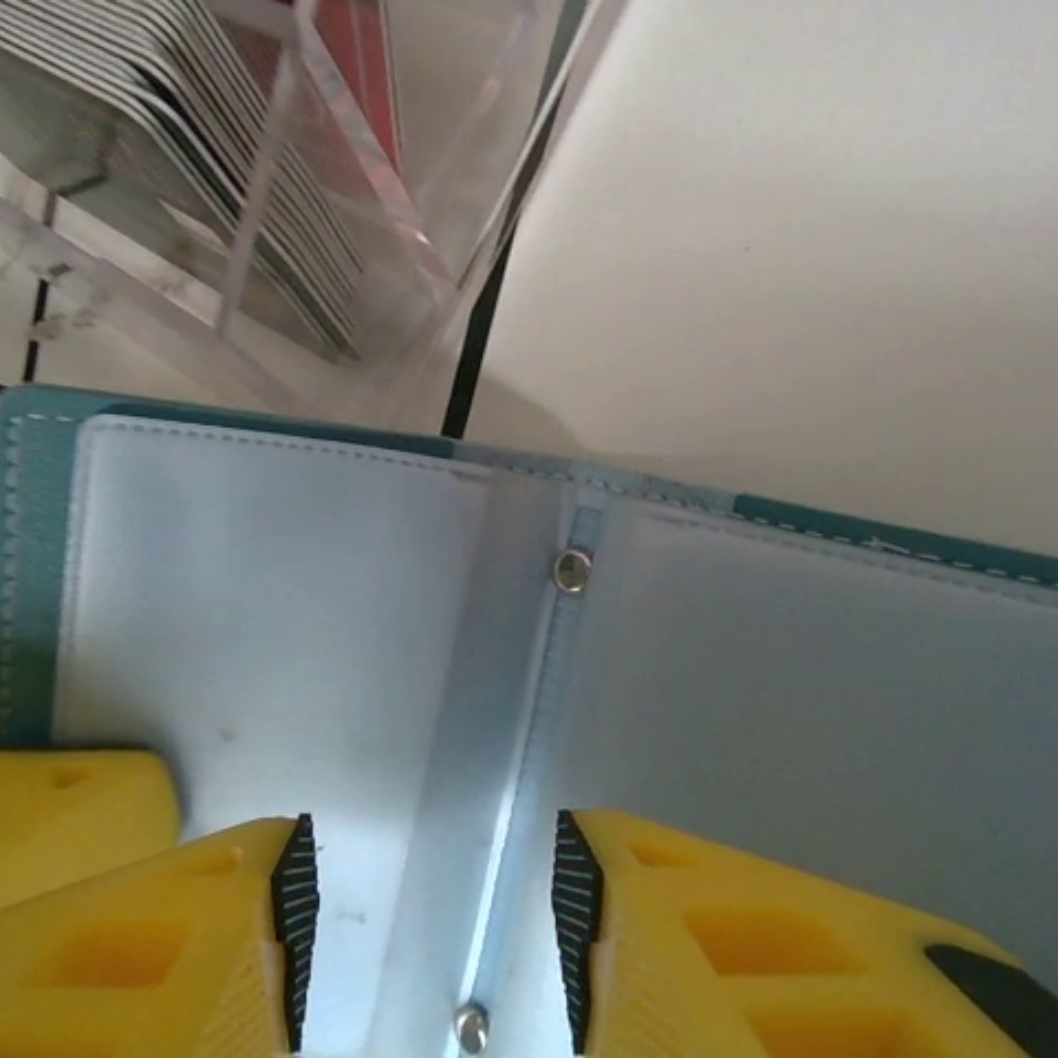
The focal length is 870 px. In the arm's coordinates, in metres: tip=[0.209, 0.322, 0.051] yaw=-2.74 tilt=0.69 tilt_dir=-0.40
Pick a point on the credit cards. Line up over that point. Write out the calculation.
Credit cards: at (230, 155)
Where the gripper would land: (550, 785)
Error right in the image ≈ -0.020 m
Error up in the image ≈ 0.079 m
Image right, in the arm's axes = (cos(yaw), sin(yaw)) = (cos(-2.74), sin(-2.74)) = (-0.920, -0.391)
Image up, in the arm's axes = (-sin(yaw), cos(yaw)) = (0.391, -0.920)
Move = error right × image right + error up × image up = -0.020 × (-0.920, -0.391) + 0.079 × (0.391, -0.920) = (0.049, -0.065) m
Goal = tip + move = (0.209, 0.322) + (0.049, -0.065) = (0.258, 0.257) m
Distance to move = √(0.049² + (-0.065)²) = 0.081 m
Already lined up (within 0.02 m)? 0.081 ≥ 0.02, so no
